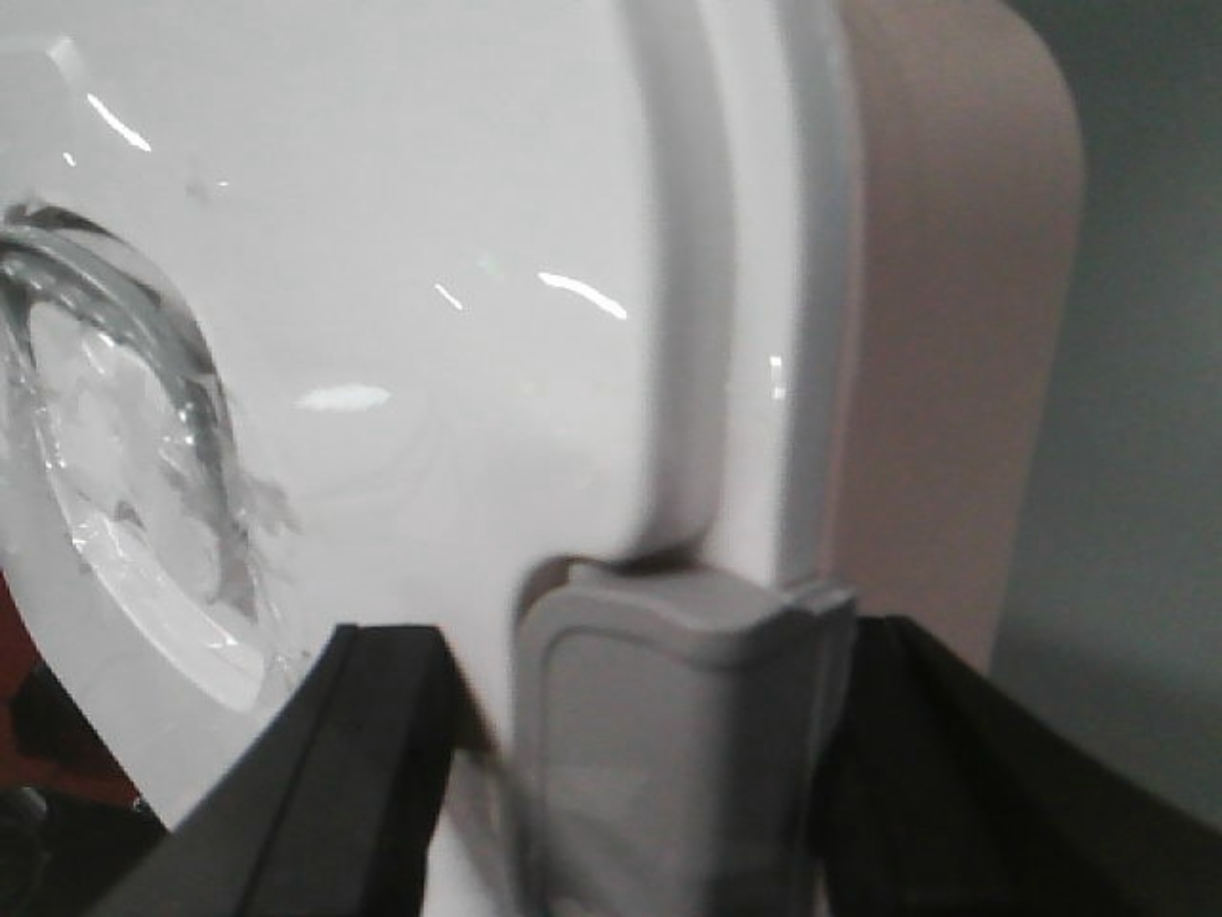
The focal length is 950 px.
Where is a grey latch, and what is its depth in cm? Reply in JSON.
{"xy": [680, 696], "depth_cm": 8.2}
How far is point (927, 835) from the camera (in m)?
0.08
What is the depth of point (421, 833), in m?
0.09
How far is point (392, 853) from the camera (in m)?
0.08
